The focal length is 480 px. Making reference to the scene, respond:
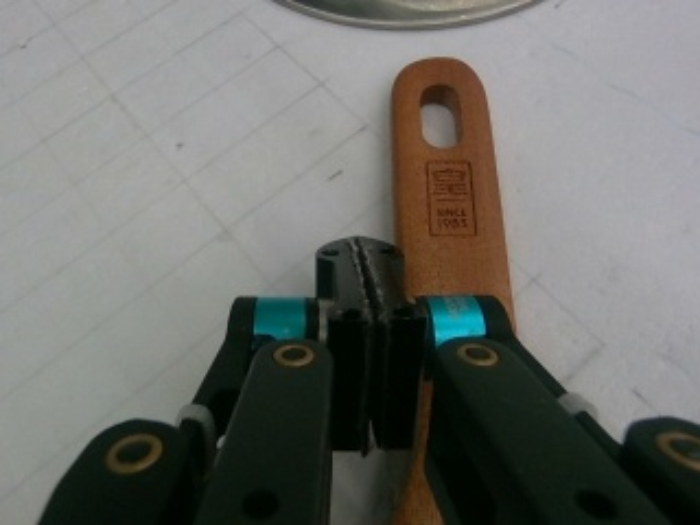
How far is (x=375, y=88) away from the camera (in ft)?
0.446

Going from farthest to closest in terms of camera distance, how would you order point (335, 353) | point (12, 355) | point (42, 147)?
point (42, 147) → point (12, 355) → point (335, 353)

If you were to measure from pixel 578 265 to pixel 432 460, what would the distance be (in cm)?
6.9

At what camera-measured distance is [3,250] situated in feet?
0.381

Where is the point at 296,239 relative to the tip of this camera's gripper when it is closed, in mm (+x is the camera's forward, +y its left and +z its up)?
(6, 12, 12)

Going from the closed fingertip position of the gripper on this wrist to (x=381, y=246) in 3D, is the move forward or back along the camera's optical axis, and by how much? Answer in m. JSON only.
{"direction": "back", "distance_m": 0.019}

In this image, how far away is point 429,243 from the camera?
0.355 ft

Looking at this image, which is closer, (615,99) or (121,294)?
(121,294)

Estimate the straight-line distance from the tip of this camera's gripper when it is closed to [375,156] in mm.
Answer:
38

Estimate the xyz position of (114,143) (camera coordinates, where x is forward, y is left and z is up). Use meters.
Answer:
(0.129, 0.067, 0.034)

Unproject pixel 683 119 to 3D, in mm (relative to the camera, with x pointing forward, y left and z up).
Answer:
(133, -87, 38)

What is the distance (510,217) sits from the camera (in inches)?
4.78

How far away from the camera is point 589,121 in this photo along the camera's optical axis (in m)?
0.132

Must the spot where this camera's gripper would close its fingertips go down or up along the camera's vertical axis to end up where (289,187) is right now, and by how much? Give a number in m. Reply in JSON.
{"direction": "up", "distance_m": 0.026}

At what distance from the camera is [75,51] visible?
0.141 m

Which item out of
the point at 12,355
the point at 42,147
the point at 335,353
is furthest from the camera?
the point at 42,147

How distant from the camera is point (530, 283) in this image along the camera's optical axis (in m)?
0.115

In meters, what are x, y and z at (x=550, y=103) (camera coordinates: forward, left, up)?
(0.134, -0.054, 0.043)

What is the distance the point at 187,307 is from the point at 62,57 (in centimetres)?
9.5

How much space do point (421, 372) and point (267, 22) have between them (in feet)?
0.400

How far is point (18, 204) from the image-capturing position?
0.397 feet

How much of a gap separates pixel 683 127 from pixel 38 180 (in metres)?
0.173

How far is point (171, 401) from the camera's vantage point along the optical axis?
104mm

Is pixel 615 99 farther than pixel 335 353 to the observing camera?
Yes

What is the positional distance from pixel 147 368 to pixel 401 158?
0.078 meters

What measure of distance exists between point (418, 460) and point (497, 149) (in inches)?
3.18

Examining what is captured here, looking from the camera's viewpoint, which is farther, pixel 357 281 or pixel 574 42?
pixel 574 42
